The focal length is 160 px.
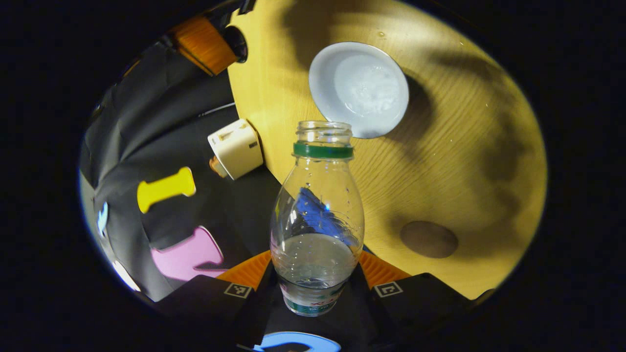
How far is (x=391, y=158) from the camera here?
0.562ft

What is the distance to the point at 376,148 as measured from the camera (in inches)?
7.15

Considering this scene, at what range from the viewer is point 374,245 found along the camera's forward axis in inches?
12.67

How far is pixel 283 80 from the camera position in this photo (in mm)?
214

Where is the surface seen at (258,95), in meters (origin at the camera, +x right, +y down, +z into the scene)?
(-0.127, -0.220, 0.305)

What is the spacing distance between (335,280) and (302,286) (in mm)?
21

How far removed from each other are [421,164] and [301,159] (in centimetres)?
14.1

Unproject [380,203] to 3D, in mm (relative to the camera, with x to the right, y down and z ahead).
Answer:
(110, 47, 231)

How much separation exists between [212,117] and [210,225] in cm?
48.1

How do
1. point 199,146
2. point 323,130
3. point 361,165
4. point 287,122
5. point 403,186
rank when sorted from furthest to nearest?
point 199,146 > point 287,122 > point 361,165 > point 403,186 > point 323,130

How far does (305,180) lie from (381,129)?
74 mm

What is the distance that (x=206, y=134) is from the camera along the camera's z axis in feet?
1.665

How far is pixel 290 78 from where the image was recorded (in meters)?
0.202

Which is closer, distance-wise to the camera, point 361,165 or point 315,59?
point 315,59

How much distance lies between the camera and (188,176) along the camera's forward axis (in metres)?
0.452

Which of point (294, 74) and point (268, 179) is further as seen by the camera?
point (268, 179)

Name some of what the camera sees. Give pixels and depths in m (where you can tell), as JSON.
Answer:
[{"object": "round brown coaster", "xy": [429, 239], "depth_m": 0.182}, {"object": "table", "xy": [455, 147]}, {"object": "white teacup", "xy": [359, 88], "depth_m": 0.102}, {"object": "water bottle", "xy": [317, 219]}, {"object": "white toaster", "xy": [234, 148], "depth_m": 0.394}]

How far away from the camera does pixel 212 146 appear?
37.3 centimetres
